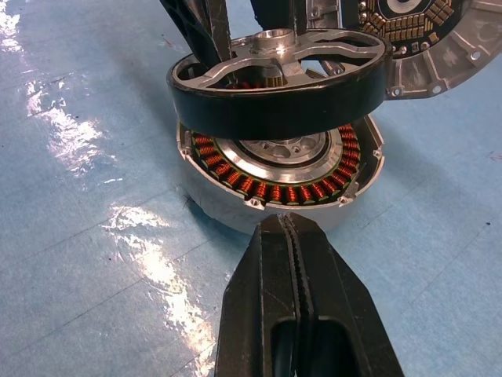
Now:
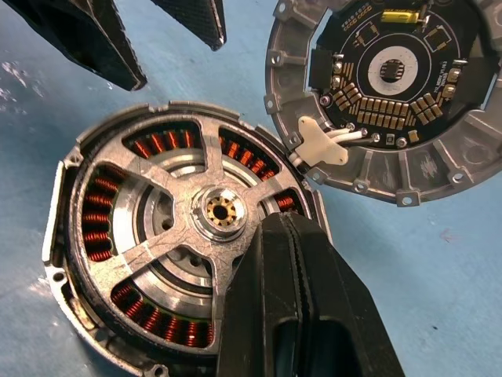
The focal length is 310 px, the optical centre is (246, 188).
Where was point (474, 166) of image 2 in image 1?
[488, 43]
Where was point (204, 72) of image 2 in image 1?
hidden
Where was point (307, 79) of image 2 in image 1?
[341, 21]
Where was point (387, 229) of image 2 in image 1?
[431, 151]
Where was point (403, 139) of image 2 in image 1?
[425, 42]
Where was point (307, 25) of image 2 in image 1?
out of view
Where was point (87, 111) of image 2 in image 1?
hidden
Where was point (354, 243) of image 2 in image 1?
[401, 161]
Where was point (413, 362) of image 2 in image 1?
[471, 250]
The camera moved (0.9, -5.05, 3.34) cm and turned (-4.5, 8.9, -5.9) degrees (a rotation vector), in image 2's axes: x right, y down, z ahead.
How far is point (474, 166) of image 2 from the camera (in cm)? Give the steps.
Match in image 1: (488, 43)
Lens distortion: too large to triangulate
Depth ≈ 9.7 cm
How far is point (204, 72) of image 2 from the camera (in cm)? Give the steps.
Match in image 1: hidden, so can't triangulate
Depth ≈ 18.6 cm
